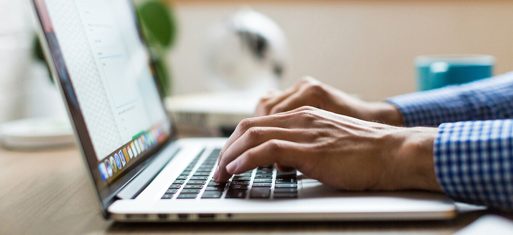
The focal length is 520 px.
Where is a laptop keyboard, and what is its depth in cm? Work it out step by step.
Pixel: (234, 186)
Edge pixels: (174, 181), (297, 184)
Size in pixels = √((297 − 174)² + (184 − 181)²) = 123 px
Real size ≈ 8.7 cm
Distance from the camera = focal length × real size ÷ size in pixels = 520 × 8.7 ÷ 123 = 36.8 cm
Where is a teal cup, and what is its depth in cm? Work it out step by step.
Pixel: (452, 69)
Edge pixels: (417, 74), (494, 63)
Size in pixels = √((494 − 417)² + (74 − 63)²) = 78 px
Real size ≈ 9.6 cm
Distance from the camera = focal length × real size ÷ size in pixels = 520 × 9.6 ÷ 78 = 64.0 cm
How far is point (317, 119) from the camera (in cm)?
39.0
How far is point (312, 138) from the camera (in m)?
0.37
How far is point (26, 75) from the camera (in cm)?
75.2
